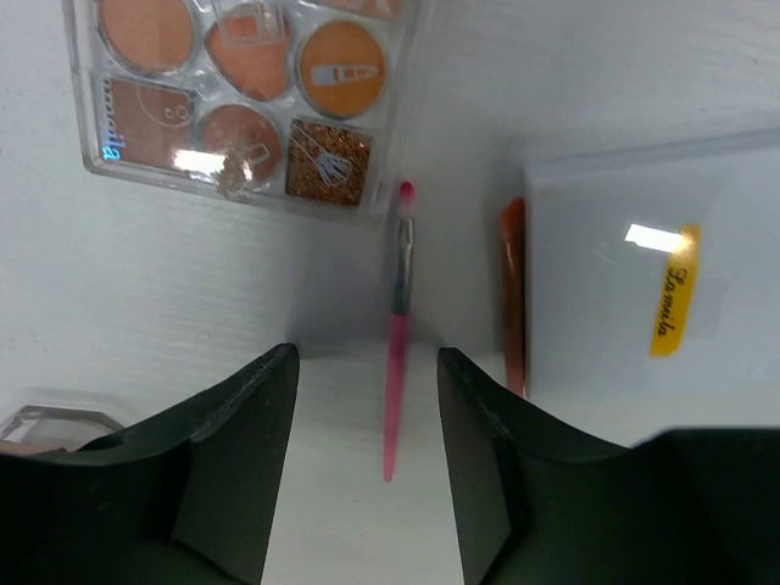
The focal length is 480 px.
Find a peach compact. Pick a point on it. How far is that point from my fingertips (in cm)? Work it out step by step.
Where the fingertips would meet: pixel (367, 354), depth ~ 14.9 cm
Peach compact: pixel (237, 100), depth ~ 10.5 cm
Forward = object depth - fingertip depth = 10.5 - 14.9 = -4.4 cm
Right of the fingertips ~ -2.7 cm
Down from the fingertips ~ -6.1 cm
Total distance = sqrt(forward**2 + right**2 + down**2) = sqrt((-4.4)**2 + (-2.7)**2 + (-6.1)**2) = 8.0 cm
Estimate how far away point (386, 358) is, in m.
0.151
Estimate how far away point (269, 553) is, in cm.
22.1
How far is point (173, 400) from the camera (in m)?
0.163
